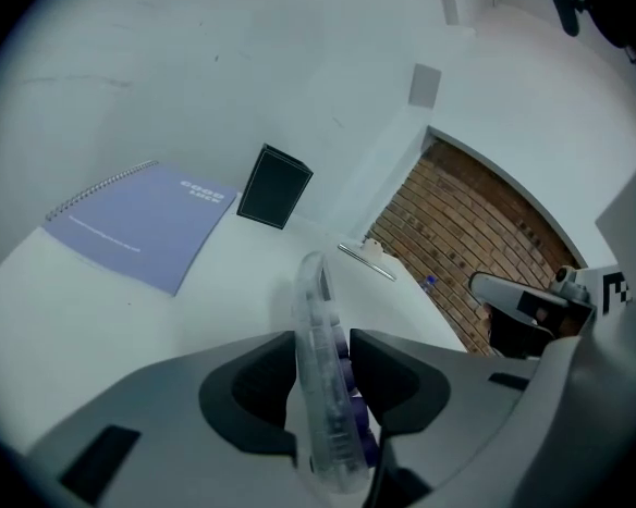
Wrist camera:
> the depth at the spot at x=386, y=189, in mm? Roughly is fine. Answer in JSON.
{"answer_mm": 979}
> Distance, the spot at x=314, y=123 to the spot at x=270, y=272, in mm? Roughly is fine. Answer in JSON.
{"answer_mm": 623}
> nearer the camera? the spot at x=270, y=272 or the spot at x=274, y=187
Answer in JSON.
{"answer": "spot at x=270, y=272"}
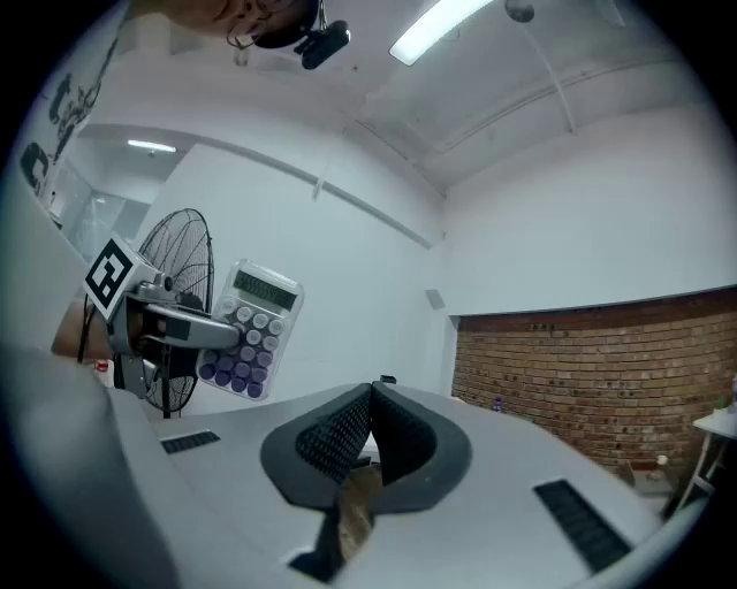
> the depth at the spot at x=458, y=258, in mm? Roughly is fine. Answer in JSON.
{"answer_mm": 1849}
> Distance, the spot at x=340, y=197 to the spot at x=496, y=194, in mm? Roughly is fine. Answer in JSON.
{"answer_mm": 1717}
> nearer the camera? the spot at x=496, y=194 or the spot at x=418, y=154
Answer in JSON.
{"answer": "spot at x=496, y=194"}
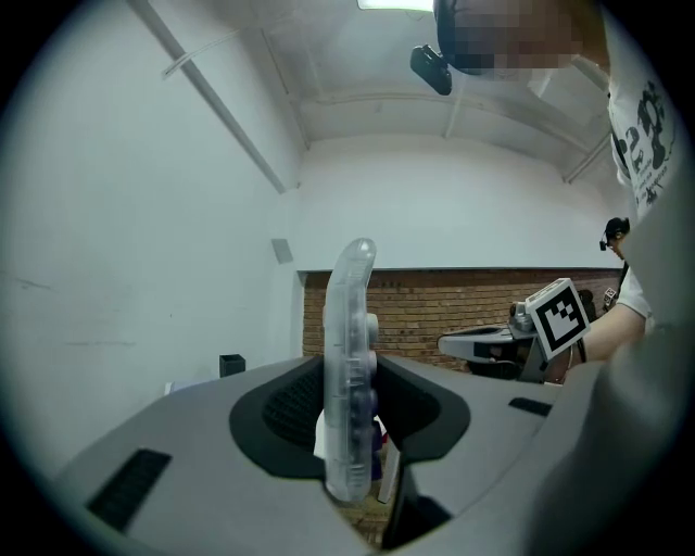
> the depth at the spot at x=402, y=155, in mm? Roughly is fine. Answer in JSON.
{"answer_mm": 1640}
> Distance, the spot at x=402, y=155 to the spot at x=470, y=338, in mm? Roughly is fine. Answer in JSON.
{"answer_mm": 2177}
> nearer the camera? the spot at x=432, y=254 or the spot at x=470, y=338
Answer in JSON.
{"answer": "spot at x=470, y=338"}
